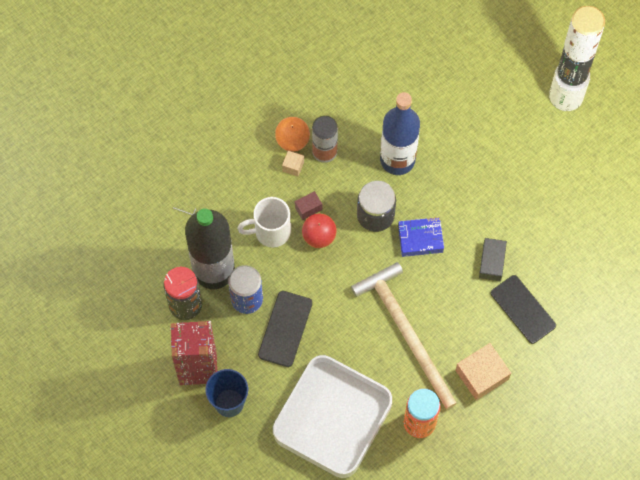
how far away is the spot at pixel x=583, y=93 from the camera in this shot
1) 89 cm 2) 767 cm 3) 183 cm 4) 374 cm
4
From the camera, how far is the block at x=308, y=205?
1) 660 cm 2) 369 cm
2
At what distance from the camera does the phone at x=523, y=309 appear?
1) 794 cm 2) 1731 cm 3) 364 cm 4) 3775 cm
3
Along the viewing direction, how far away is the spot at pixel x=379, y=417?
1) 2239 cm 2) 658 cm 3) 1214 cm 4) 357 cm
4
